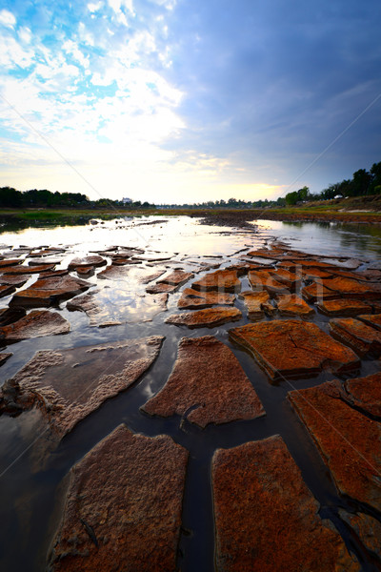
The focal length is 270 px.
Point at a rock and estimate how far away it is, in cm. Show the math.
Pixel: (85, 377)
Opposite edges: (22, 391), (163, 339)
Apparent size = sqrt((163 - 22)^2 + (391 - 339)^2) = 150 px
Physical size ≈ 58.0 cm
Distance from the camera = focal length * physical size / apparent size = 270 * 58.0 / 150 = 104.4 cm
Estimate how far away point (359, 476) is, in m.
0.697
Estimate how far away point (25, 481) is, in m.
0.701
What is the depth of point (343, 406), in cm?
88.6
